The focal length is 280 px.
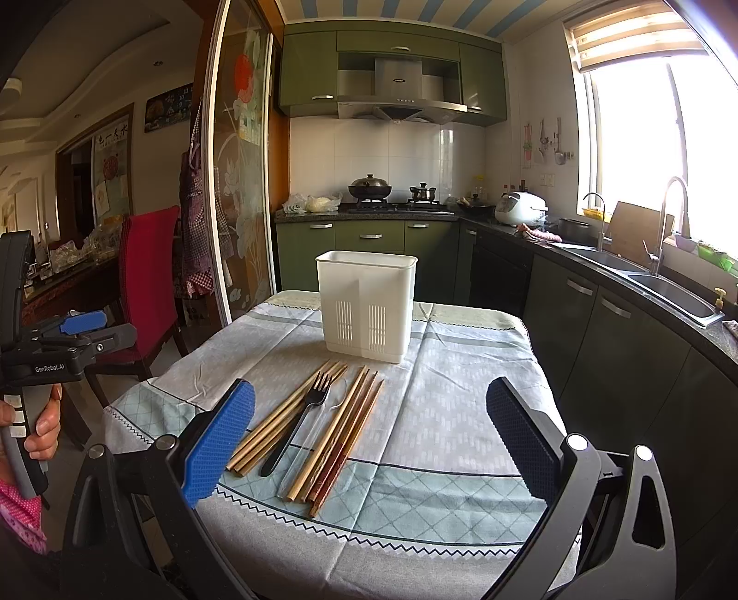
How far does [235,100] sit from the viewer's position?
94.2 cm

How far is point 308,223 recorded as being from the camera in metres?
1.78

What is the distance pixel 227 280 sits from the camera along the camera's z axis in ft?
3.60

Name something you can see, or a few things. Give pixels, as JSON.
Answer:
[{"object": "framed paper poster", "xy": [110, 134]}]

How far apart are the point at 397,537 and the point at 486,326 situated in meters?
0.44

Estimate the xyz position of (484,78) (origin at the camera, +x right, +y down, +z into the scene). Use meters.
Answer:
(0.902, -1.733, 1.523)

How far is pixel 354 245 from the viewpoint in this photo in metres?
1.86

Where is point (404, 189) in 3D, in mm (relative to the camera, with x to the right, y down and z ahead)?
(314, -959, 2222)

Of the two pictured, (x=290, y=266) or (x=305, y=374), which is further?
(x=290, y=266)

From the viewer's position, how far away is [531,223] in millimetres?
1397

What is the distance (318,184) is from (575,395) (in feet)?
7.31

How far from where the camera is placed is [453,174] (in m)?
2.19

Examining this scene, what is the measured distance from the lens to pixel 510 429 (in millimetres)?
86

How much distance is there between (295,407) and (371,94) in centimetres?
239.2

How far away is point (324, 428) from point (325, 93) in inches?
80.71

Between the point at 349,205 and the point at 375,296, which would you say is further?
the point at 349,205

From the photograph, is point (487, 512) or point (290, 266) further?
point (290, 266)

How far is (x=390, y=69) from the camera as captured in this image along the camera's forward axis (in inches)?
61.27
